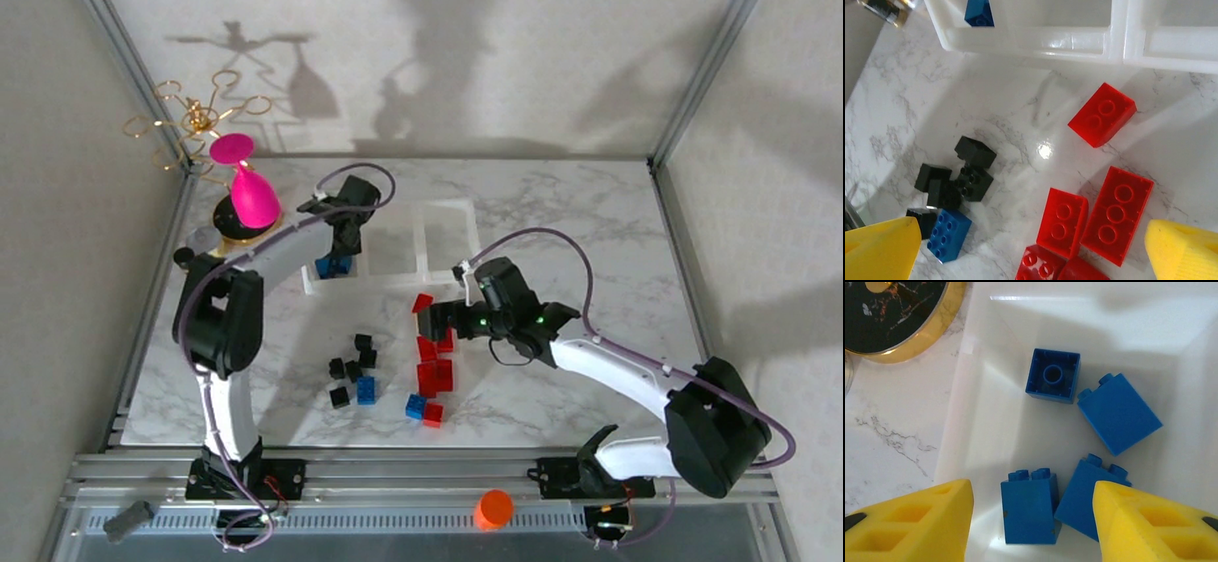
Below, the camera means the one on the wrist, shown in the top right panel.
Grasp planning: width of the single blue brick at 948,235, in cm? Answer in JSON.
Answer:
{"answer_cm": 3.7}
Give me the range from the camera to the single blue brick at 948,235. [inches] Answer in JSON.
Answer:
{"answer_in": 9.6}
